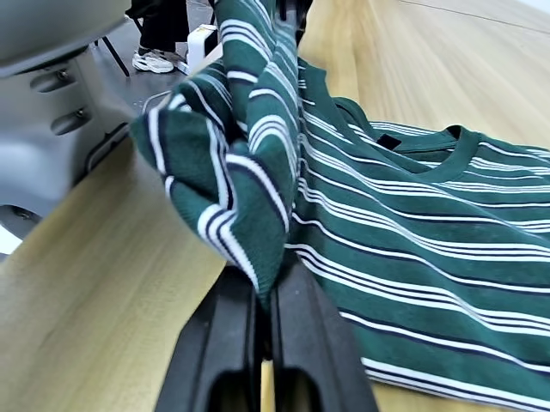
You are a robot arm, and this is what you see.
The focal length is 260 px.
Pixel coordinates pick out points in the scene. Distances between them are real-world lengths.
Operator: How far from point (400,238) is point (196,253)? A rough figure will do.
Robot: Just about 111mm.
Operator: How far from the camera would you say point (400,238) is? A rough figure will do.
Robot: About 137mm.
Operator: how much farther is point (486,102) compared to point (479,399)
A rough figure will do.
Robot: By about 211mm.
Operator: distance between point (486,102) and point (491,391)? A rough figure will do.
Robot: About 342mm.
Operator: For this photo, is point (196,253) or point (491,391) closer to the camera?
Robot: That's point (491,391).
Operator: which one is more distant point (175,322) or point (440,121)
Robot: My answer is point (440,121).
Operator: how far between point (440,121) and point (479,399)
A rough figure will do.
Robot: It's about 264mm.
